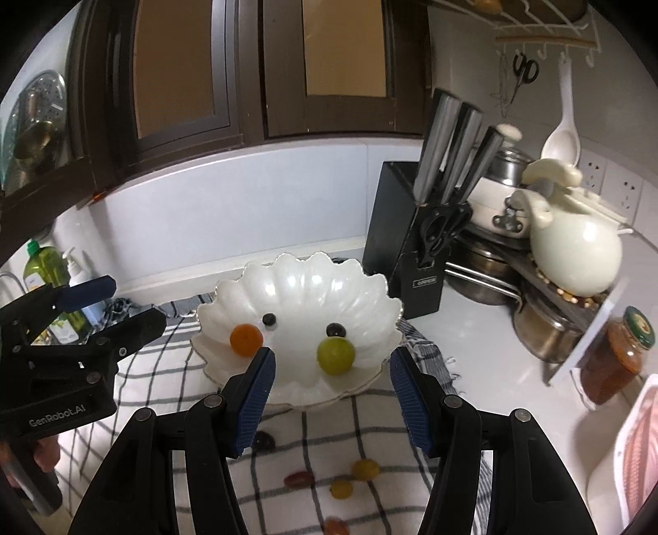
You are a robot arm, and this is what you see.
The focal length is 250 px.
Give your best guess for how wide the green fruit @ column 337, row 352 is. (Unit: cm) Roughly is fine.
That'd be about 5 cm.
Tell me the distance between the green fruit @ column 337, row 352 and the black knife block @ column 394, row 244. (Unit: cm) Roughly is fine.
roughly 16 cm
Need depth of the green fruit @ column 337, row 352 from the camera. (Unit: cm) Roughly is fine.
Around 29 cm.
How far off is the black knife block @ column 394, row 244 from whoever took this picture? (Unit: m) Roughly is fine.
Looks like 0.34 m.
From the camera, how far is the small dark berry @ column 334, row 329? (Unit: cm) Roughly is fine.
I'd estimate 35 cm.
